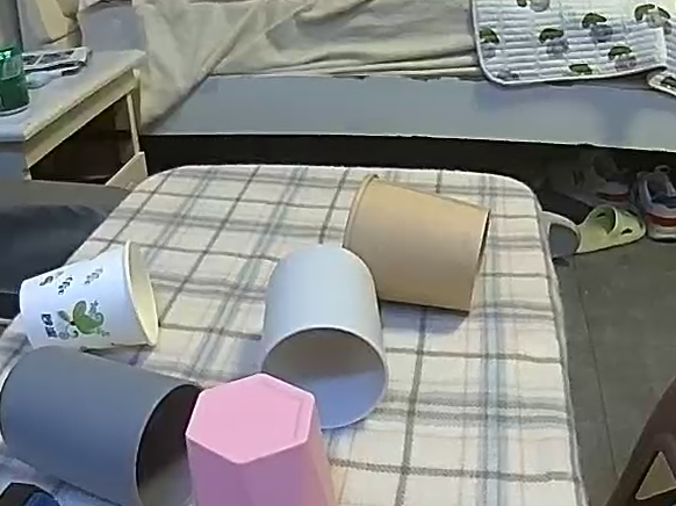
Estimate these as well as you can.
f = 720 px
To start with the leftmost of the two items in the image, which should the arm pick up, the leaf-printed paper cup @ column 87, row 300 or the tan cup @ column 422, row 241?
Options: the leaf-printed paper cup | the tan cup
the leaf-printed paper cup
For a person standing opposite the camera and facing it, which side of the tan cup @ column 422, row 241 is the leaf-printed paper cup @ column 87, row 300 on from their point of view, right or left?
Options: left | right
right
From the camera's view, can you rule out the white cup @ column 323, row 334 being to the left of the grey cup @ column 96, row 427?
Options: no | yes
yes
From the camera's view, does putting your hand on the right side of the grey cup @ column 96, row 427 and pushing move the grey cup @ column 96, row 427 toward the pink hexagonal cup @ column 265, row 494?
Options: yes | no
no
